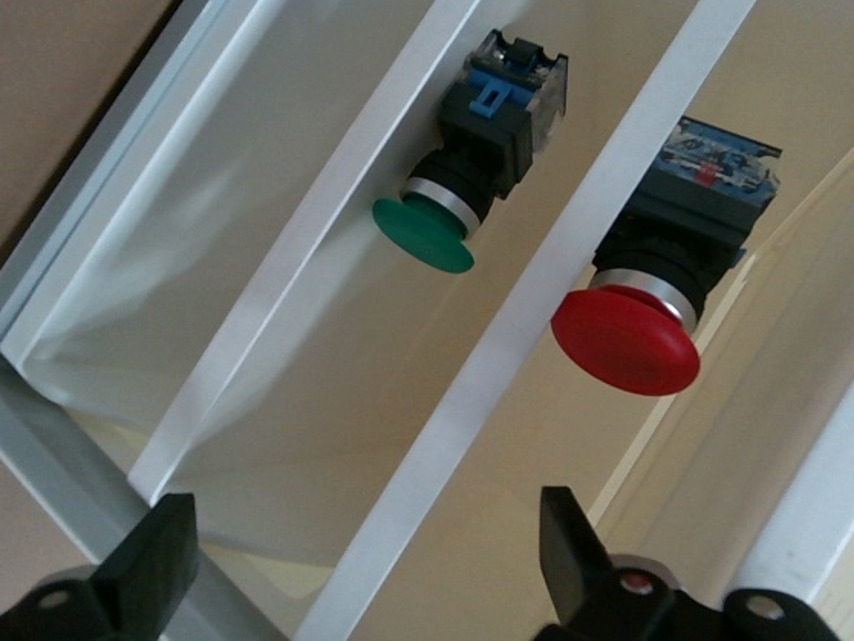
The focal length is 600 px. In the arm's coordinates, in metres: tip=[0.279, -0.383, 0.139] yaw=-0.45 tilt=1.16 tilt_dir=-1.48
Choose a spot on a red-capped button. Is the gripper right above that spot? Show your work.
Red-capped button: at (635, 326)
Where the gripper would land: (247, 397)
Gap right in the image ≈ 0.064 m
Gap up in the image ≈ 0.047 m
Image right, in the arm's axes = (cos(yaw), sin(yaw)) = (cos(-0.45), sin(-0.45)) = (0.900, -0.435)
Image up, in the arm's axes = (-sin(yaw), cos(yaw)) = (0.435, 0.900)
Move = gap right × image right + gap up × image up = 0.064 × (0.900, -0.435) + 0.047 × (0.435, 0.900) = (0.078, 0.014) m
Goal = tip + move = (0.279, -0.383) + (0.078, 0.014) = (0.357, -0.369) m
Length of the move = √(0.078² + 0.014²) = 0.079 m
Lined up (within 0.02 m)? 0.079 ≥ 0.02, so no
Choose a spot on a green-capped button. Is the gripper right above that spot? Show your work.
Green-capped button: at (441, 221)
Where the gripper would land: (247, 397)
Gap right in the image ≈ 0.076 m
Gap up in the image ≈ 0.024 m
Image right, in the arm's axes = (cos(yaw), sin(yaw)) = (cos(-0.45), sin(-0.45)) = (0.900, -0.435)
Image up, in the arm's axes = (-sin(yaw), cos(yaw)) = (0.435, 0.900)
Move = gap right × image right + gap up × image up = 0.076 × (0.900, -0.435) + 0.024 × (0.435, 0.900) = (0.079, -0.011) m
Goal = tip + move = (0.279, -0.383) + (0.079, -0.011) = (0.358, -0.394) m
Length of the move = √(0.079² + (-0.011)²) = 0.080 m
Lined up (within 0.02 m)? 0.080 ≥ 0.02, so no
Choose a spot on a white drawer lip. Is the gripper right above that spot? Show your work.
White drawer lip: at (504, 352)
Where the gripper would land: (247, 397)
Gap right in the image ≈ 0.041 m
Gap up in the image ≈ 0.042 m
Image right, in the arm's axes = (cos(yaw), sin(yaw)) = (cos(-0.45), sin(-0.45)) = (0.900, -0.435)
Image up, in the arm's axes = (-sin(yaw), cos(yaw)) = (0.435, 0.900)
Move = gap right × image right + gap up × image up = 0.041 × (0.900, -0.435) + 0.042 × (0.435, 0.900) = (0.055, 0.020) m
Goal = tip + move = (0.279, -0.383) + (0.055, 0.020) = (0.334, -0.363) m
Length of the move = √(0.055² + 0.020²) = 0.059 m
Lined up (within 0.02 m)? 0.059 ≥ 0.02, so no
